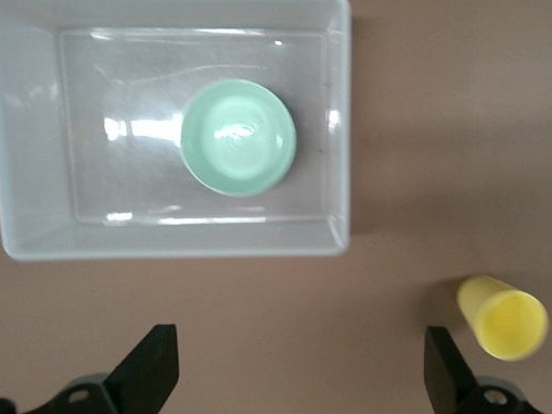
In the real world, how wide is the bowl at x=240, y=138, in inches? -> It measures about 5.1 in.
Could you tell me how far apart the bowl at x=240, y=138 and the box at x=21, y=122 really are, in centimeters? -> I get 21.3 cm.
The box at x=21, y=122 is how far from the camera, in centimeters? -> Approximately 40.6 cm.
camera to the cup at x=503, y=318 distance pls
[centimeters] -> 50.5 cm, roughly.
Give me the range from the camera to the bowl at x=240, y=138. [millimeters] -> The camera is 482 mm from the bowl at x=240, y=138.
